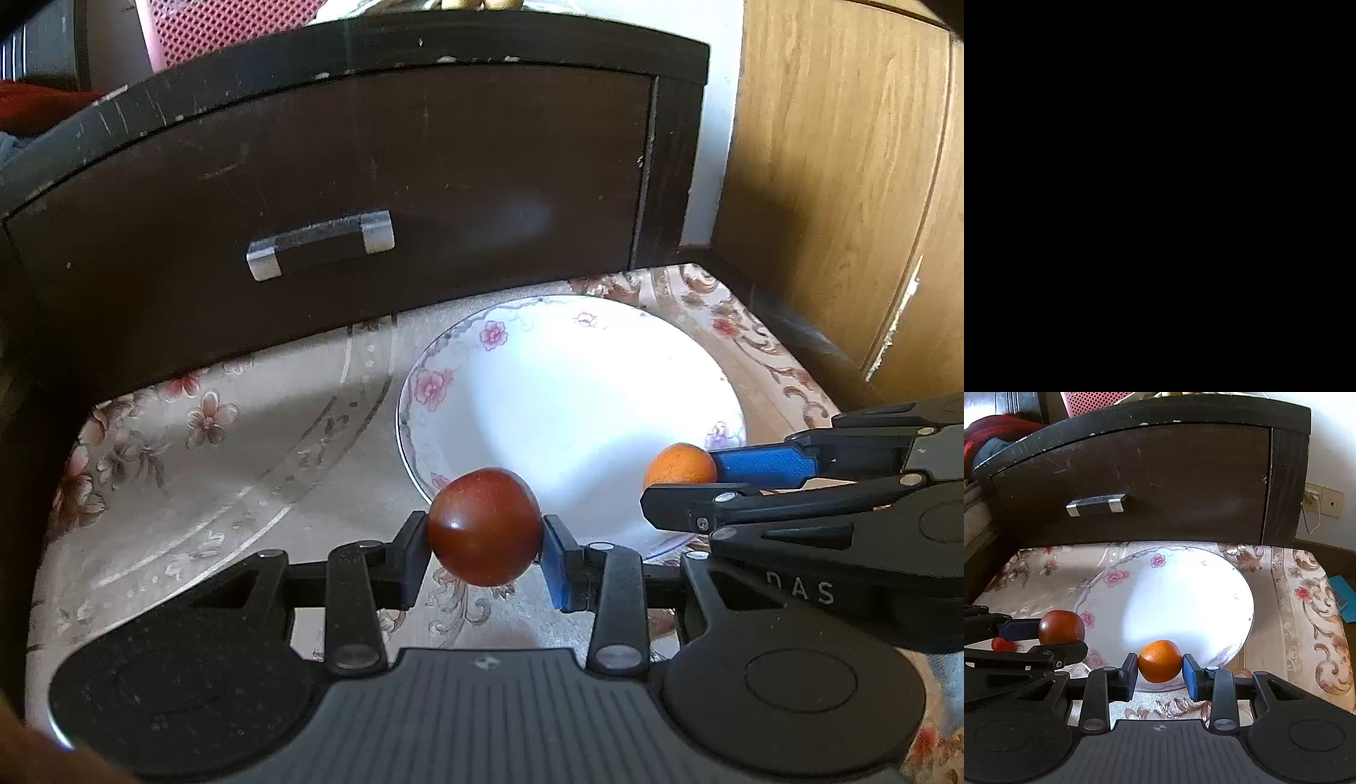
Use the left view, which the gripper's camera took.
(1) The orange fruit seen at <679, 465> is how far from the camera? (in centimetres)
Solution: 17.2 cm.
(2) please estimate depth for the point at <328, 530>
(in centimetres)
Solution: 22.1 cm.
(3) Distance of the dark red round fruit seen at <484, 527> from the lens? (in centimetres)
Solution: 13.1 cm.
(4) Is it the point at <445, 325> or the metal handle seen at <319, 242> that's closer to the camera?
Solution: The metal handle seen at <319, 242>.
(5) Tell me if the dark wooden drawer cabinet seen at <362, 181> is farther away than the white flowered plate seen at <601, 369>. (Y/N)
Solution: N.
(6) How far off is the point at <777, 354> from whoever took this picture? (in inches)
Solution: 11.6 in.
